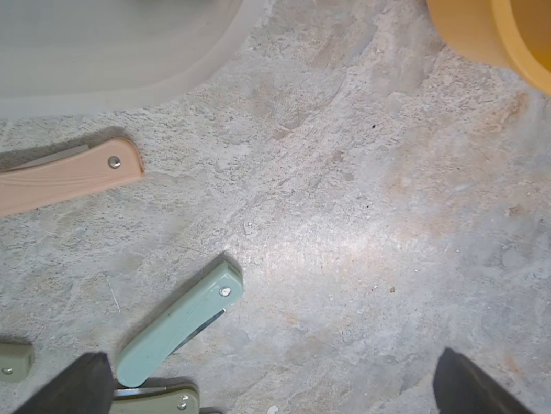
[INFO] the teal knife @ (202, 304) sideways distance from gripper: left by 4.2 centimeters
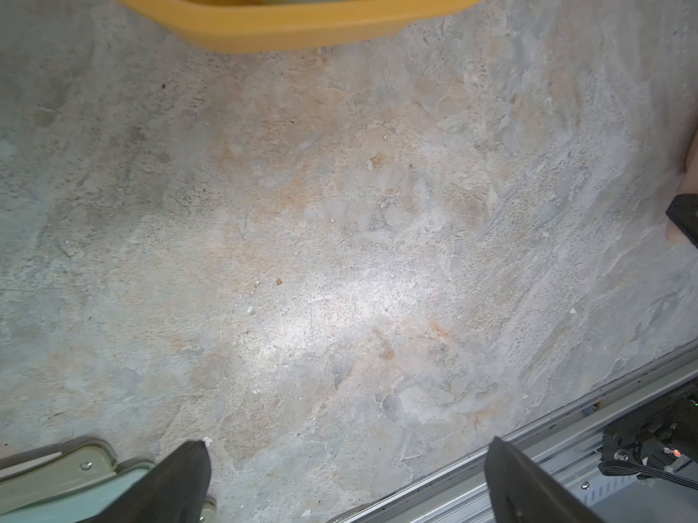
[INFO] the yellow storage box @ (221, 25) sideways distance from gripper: left by 3.6 centimeters
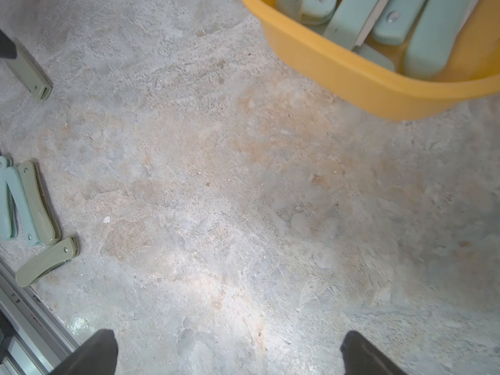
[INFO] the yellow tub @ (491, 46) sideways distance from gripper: right by 15.5 centimeters
